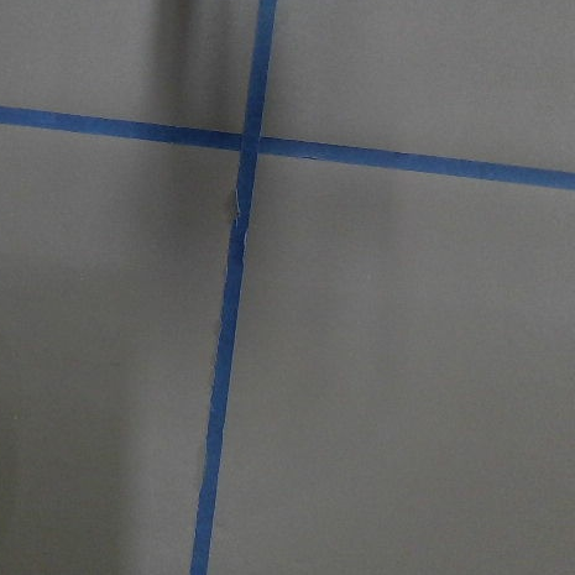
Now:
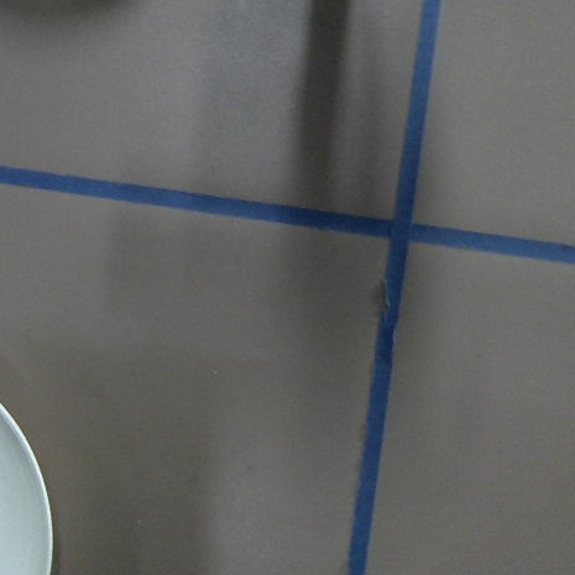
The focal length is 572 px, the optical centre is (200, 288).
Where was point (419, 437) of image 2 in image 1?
[269, 331]
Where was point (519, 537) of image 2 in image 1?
[359, 417]
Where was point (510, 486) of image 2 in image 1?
[349, 372]
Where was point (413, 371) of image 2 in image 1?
[262, 272]
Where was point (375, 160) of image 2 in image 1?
[224, 78]
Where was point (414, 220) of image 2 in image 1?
[262, 133]
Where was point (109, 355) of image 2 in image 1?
out of view
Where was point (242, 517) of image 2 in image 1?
[112, 410]
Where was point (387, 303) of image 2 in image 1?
[238, 211]
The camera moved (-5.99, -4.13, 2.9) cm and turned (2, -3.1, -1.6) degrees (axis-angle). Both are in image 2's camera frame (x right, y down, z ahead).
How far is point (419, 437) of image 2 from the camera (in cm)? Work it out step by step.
Same point in image 1: (269, 331)
Lens distortion: small
Corrected for the turn = (269, 331) rotated by (-2, 3.1, 1.6) degrees = (299, 354)
Parallax in x = 299 - 419 = -120 px
Pixels from centre = 299 - 200 = 99 px
Depth = (focal length · move right - pixels from centre · move ahead) / parallax = (572 · (-5.99) - 99 · 2.9) / (-120) = (-3426.28 - 287.1) / (-120) = -3713.38 / (-120) = 30.9 cm
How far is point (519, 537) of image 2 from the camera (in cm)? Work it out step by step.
Same point in image 1: (359, 417)
Lens distortion: small
Corrected for the turn = (359, 417) rotated by (-2, 3.1, 1.6) degrees = (390, 445)
Parallax in x = 390 - 519 = -129 px
Pixels from centre = 390 - 200 = 190 px
Depth = (focal length · move right - pixels from centre · move ahead) / parallax = (572 · (-5.99) - 190 · 2.9) / (-129) = (-3426.28 - 551) / (-129) = -3977.28 / (-129) = 30.8 cm
